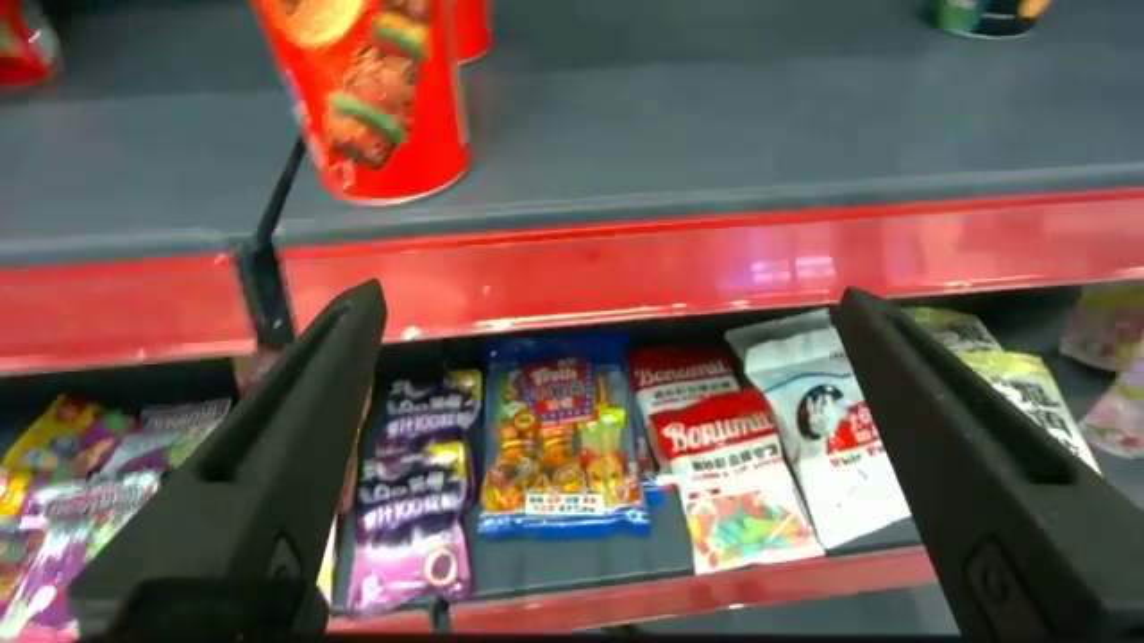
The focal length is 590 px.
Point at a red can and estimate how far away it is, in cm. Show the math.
Pixel: (363, 50)
Endpoints: (297, 104), (459, 88)
Apparent span = sqrt((459 - 297)**2 + (104 - 88)**2) = 163 px
True span ~ 6.0 cm
Distance from the camera = focal length * true span / apparent span = 590 * 6.0 / 163 = 21.7 cm
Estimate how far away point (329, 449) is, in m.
0.097
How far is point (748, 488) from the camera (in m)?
0.568
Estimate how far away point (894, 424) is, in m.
0.107
